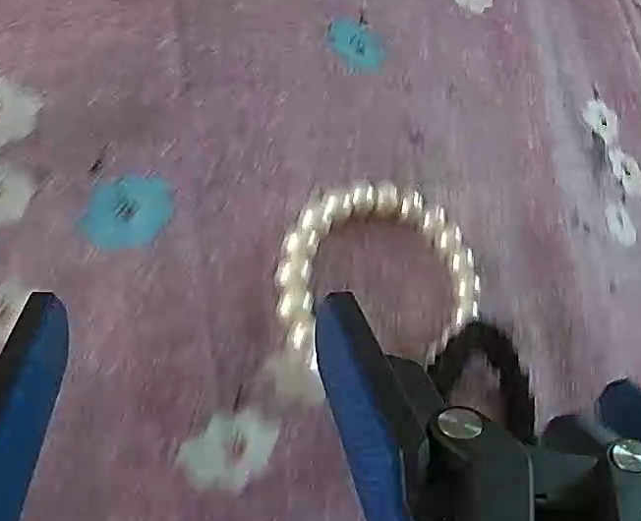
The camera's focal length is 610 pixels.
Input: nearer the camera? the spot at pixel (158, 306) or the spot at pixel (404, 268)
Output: the spot at pixel (158, 306)
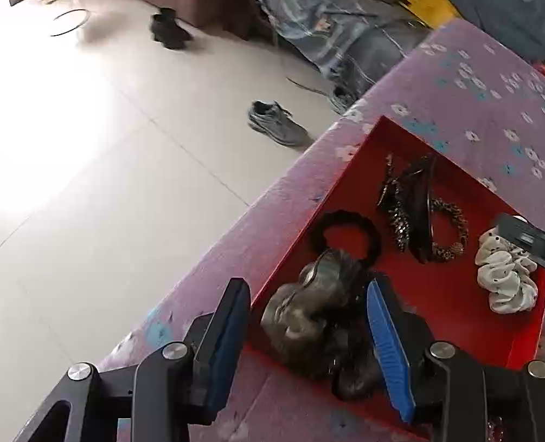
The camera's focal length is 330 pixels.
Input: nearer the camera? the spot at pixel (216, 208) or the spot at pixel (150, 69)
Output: the spot at pixel (216, 208)
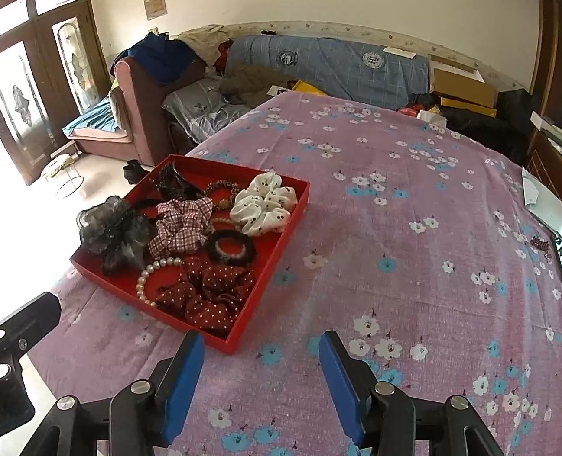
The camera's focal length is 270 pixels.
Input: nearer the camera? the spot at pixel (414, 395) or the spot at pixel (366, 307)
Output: the spot at pixel (414, 395)
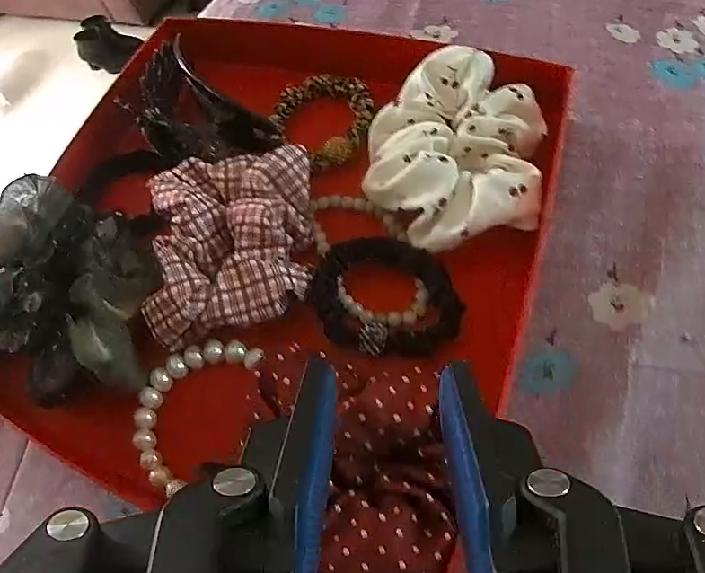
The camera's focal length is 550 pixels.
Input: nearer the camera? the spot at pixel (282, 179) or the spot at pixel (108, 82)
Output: the spot at pixel (282, 179)
